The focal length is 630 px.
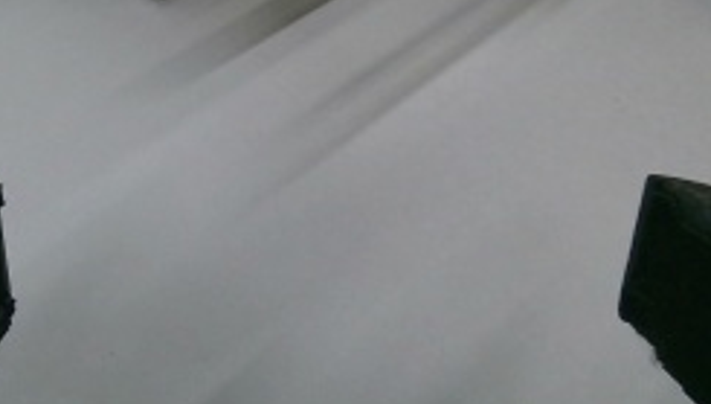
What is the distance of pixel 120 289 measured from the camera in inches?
5.48

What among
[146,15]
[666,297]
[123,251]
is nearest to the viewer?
[666,297]

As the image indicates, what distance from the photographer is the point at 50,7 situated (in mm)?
185

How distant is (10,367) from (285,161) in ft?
0.266

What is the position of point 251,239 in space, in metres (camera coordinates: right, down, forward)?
(-0.026, 0.009, 0.151)

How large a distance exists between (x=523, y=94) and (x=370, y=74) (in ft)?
0.145

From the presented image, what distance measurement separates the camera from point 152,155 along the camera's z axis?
160 millimetres

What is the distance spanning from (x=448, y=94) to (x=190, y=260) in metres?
0.087

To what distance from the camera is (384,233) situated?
15.6 cm

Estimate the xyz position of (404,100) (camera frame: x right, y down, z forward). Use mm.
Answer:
(13, -29, 181)

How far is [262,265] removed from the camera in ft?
0.483

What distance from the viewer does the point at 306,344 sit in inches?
5.46

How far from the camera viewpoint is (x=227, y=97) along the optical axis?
6.83 inches

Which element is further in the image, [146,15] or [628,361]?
[146,15]

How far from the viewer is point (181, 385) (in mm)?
130

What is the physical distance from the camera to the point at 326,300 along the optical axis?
0.145 meters

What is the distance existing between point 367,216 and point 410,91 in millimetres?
45

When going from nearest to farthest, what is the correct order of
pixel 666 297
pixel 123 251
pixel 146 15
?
1. pixel 666 297
2. pixel 123 251
3. pixel 146 15

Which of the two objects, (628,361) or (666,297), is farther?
(628,361)

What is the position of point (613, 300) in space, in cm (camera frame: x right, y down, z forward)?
(5.8, 2.3, 15.4)

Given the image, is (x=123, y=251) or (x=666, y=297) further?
(x=123, y=251)

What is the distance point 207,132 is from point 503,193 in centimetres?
7.9

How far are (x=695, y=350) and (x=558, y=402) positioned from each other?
0.194 ft
